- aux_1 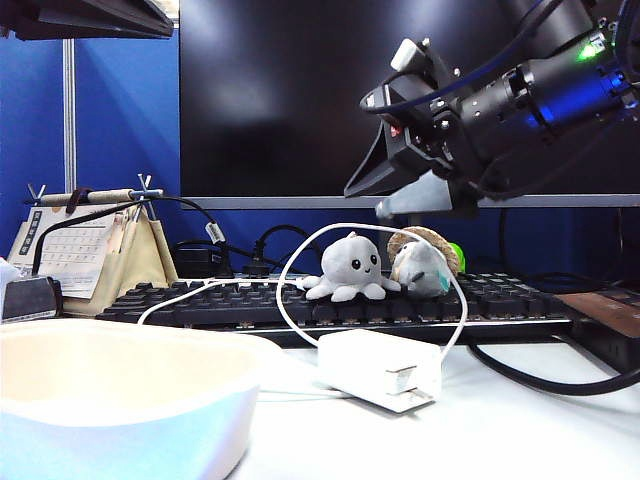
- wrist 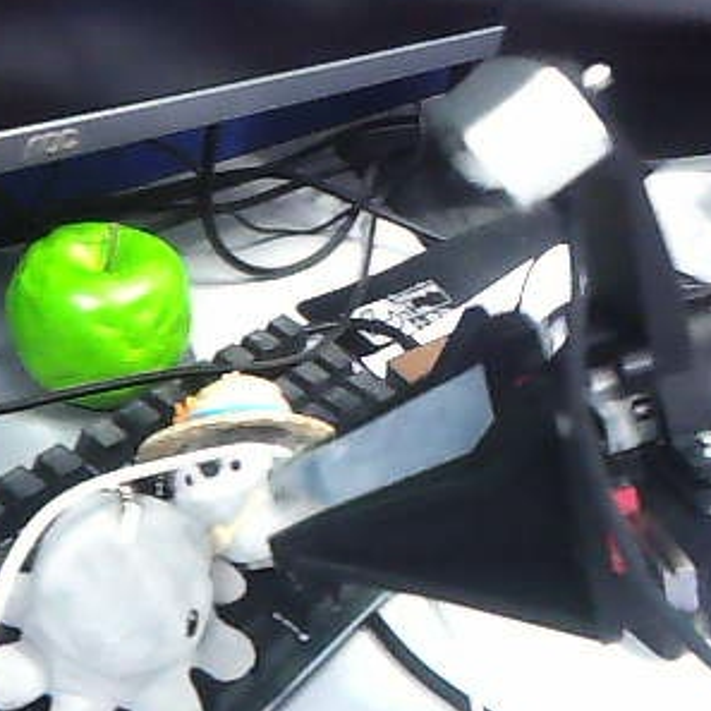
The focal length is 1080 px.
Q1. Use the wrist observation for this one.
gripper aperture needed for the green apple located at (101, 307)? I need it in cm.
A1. Around 7.9 cm.

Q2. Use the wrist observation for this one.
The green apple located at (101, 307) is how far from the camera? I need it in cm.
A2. Around 45.8 cm.

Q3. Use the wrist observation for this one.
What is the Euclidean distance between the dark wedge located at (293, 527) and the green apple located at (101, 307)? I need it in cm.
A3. Around 21.0 cm.

